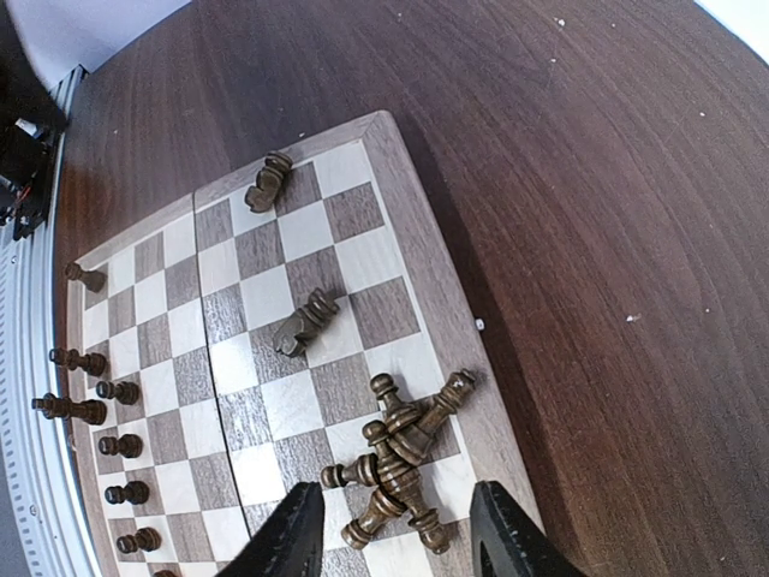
The left/right gap between the gripper fingers and the small dark pawn at (129, 445) measures 16 centimetres left.
The separation between the fingertips and the board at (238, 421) measures 14 centimetres.
For the fingertips to be even with the small dark pawn at (129, 445), the arm must advance 8 centimetres.
